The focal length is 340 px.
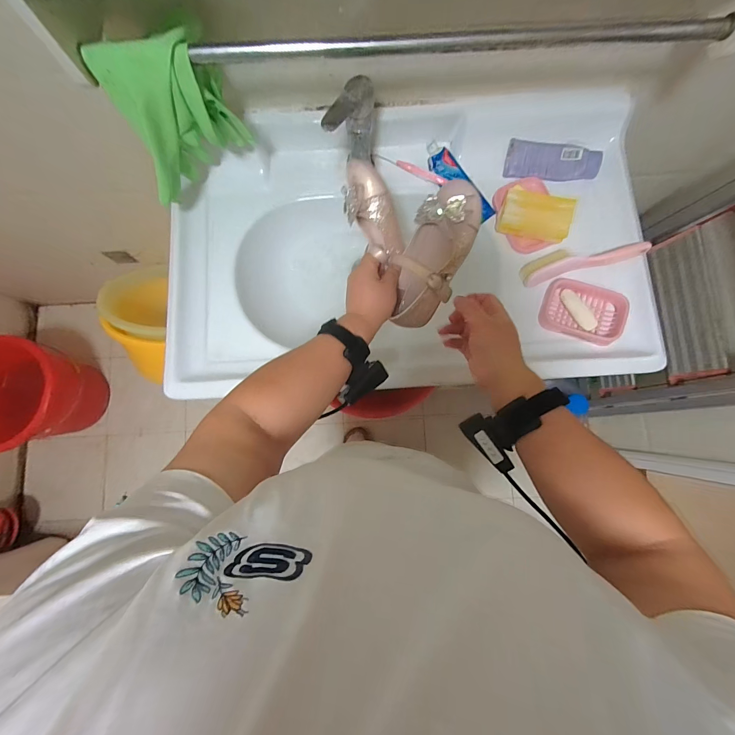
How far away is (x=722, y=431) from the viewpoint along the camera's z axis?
809 millimetres

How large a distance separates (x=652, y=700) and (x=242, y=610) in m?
0.193

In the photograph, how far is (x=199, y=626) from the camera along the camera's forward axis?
0.495 ft

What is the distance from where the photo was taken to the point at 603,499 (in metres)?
0.294

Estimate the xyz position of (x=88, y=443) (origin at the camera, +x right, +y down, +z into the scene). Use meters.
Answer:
(-1.059, 0.288, 1.300)

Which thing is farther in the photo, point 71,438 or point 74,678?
point 71,438

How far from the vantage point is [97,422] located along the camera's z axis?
1.318 metres

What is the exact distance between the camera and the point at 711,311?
743 mm

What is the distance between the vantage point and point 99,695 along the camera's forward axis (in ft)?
0.404

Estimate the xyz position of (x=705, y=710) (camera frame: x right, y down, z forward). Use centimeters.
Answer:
(15.3, 15.5, 15.5)

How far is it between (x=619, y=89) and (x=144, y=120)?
2.338 feet

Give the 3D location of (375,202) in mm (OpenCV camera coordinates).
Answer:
(11, -214, 442)

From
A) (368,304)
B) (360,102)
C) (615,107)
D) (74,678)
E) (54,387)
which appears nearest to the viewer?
(74,678)

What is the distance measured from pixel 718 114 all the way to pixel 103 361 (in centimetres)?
199.7

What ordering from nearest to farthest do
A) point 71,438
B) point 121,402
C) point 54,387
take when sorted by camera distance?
1. point 54,387
2. point 71,438
3. point 121,402

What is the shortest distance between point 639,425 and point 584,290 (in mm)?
717

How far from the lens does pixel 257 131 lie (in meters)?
0.584

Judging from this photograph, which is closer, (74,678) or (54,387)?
(74,678)

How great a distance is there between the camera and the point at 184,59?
1.282ft

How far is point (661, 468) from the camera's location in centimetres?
101.4

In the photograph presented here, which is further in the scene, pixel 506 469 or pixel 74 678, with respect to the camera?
pixel 506 469

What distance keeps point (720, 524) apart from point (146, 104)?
227.4 cm

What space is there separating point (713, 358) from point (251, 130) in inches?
40.48
